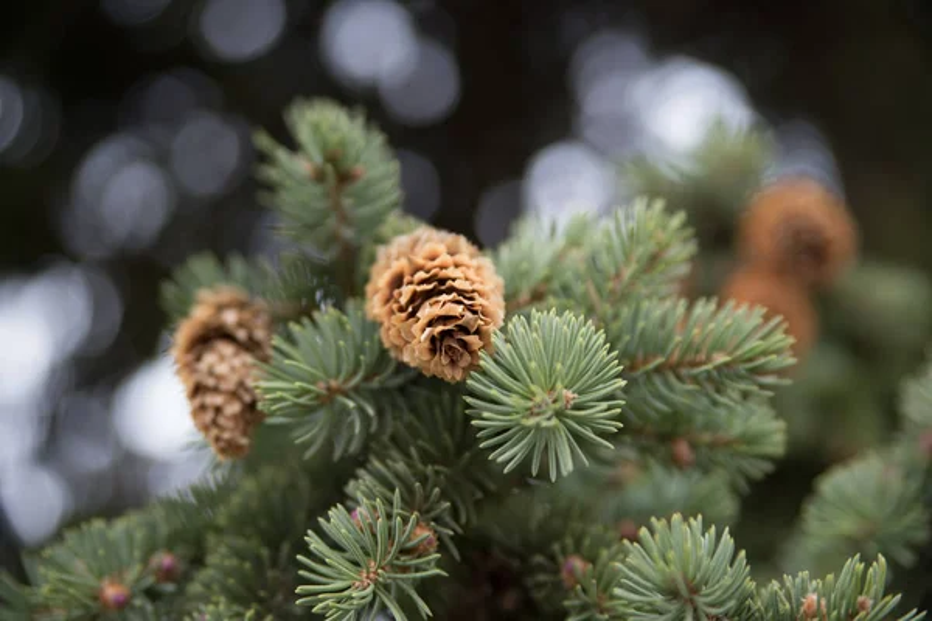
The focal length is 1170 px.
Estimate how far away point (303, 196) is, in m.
0.420
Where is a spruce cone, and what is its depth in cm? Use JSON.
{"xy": [222, 367], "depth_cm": 39.9}
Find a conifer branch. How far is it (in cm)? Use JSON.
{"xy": [331, 182], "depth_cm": 42.0}
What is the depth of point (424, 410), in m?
0.394
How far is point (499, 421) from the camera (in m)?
0.345
